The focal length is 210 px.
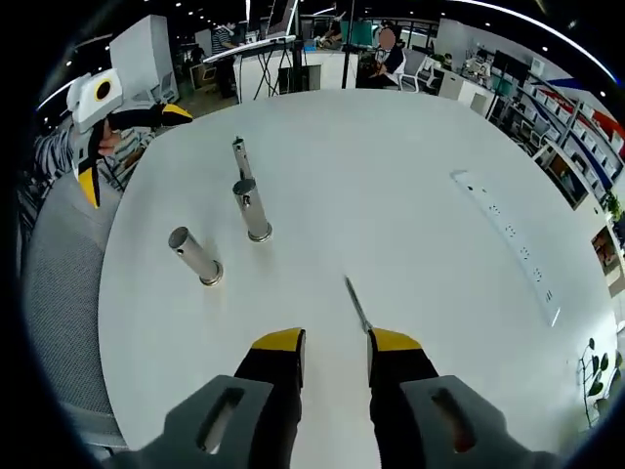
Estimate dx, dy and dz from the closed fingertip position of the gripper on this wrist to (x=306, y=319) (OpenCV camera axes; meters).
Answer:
(-0.019, 0.003, 0.034)

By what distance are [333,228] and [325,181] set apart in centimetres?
7.3

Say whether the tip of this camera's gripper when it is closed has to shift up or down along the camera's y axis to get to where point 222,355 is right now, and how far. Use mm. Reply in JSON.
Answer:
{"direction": "down", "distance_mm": 34}

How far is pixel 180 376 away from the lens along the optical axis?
0.118 m

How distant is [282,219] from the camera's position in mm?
215

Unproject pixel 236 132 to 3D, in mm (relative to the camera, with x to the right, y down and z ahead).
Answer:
(-168, -203, 331)

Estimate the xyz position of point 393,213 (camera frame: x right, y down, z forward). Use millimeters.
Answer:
(77, -29, 225)

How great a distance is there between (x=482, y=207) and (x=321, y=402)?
31.9 centimetres

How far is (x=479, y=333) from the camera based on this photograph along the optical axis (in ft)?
0.481

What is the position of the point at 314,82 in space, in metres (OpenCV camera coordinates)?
(-0.099, -1.499, 1.565)

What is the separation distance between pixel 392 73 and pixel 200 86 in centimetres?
388.2

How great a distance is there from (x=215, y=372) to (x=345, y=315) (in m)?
0.123

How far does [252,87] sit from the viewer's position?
148.3cm

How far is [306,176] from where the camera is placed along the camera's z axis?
0.254m

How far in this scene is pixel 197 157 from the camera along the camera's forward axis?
0.941ft

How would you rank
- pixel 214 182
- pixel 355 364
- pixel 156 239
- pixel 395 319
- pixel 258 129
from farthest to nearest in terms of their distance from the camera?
pixel 258 129 > pixel 214 182 > pixel 156 239 > pixel 395 319 > pixel 355 364

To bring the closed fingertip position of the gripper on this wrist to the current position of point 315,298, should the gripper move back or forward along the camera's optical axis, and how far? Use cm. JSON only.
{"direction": "forward", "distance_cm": 4.4}

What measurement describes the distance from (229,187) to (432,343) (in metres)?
0.286

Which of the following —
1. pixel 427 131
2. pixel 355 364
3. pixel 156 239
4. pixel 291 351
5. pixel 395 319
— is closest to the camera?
pixel 291 351

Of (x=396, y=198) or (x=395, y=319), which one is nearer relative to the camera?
(x=395, y=319)

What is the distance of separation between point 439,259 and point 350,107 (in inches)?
15.23

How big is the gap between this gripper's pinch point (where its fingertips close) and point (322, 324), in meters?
0.033

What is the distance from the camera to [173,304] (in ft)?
0.509

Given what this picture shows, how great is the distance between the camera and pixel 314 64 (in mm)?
1388

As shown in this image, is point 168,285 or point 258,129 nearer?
point 168,285

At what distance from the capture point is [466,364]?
0.131 m

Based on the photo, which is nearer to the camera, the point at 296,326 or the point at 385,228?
the point at 296,326
